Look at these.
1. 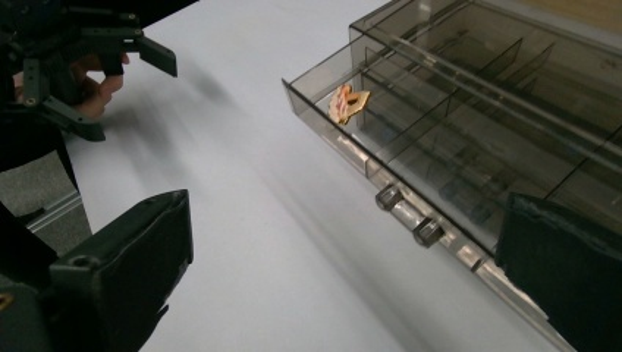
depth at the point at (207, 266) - 25.2 cm
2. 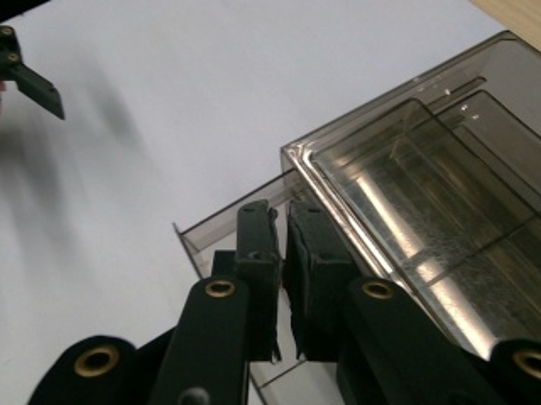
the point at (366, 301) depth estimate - 6.8 cm
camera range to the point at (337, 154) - 18.3 cm
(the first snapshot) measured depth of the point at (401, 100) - 22.1 cm
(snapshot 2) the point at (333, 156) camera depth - 18.2 cm
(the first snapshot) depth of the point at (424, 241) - 14.4 cm
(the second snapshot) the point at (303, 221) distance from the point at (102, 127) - 28.8 cm
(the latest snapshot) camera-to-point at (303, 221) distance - 9.4 cm
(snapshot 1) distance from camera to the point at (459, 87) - 17.5 cm
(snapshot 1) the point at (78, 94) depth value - 32.3 cm
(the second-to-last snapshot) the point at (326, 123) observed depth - 18.2 cm
